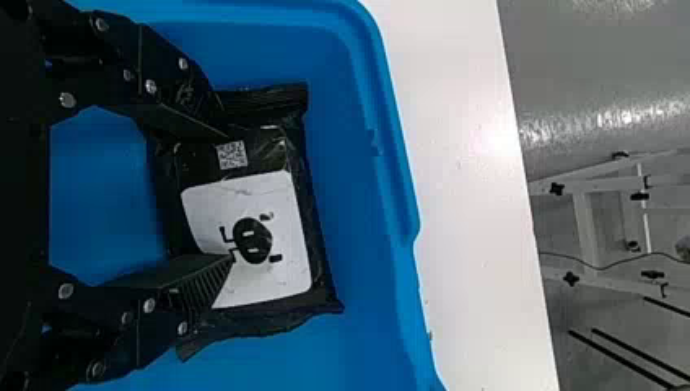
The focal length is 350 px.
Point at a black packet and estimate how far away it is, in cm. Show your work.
Position in the image: (236, 201)
Edge pixels: (164, 232), (315, 207)
Apparent size = √((315 − 164)² + (232 − 207)²) = 153 px
True size ≈ 8.9 cm
Distance = focal length × true size / apparent size = 350 × 8.9 / 153 = 20.4 cm
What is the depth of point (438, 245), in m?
0.281
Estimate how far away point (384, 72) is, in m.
0.172
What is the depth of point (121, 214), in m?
0.199
